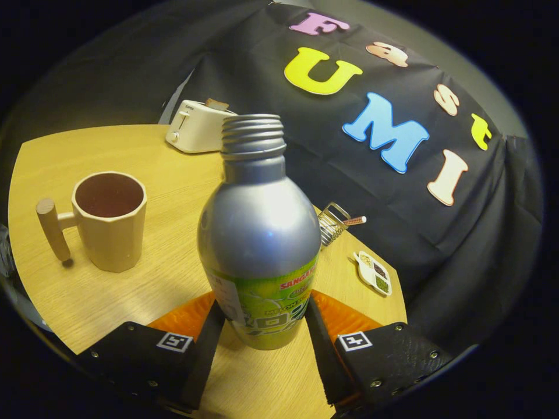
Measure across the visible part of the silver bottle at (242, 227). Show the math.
True size ≈ 5.7 cm
Endpoints: (200, 218), (321, 244)
Apparent size = √((321 − 200)² + (244 − 218)²) = 124 px
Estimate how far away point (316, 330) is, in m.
0.10
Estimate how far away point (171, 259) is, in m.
0.24
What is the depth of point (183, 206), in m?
0.34
